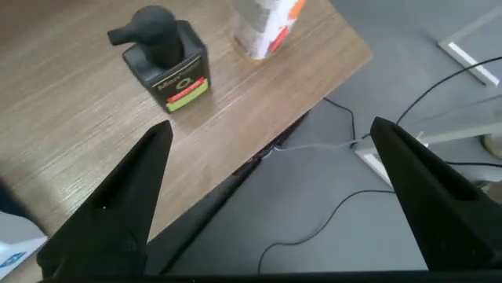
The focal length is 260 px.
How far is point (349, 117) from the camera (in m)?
1.190
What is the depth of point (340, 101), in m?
1.195
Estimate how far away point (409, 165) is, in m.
0.092
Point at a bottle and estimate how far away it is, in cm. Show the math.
Position in the image: (166, 57)
Opposite edges: (136, 76), (196, 33)
Span in the image = sqrt((196 - 136)^2 + (76 - 33)^2) = 74 px
True span ≈ 6.2 cm
Distance from the camera = focal length * true span / span in the image = 260 * 6.2 / 74 = 21.8 cm
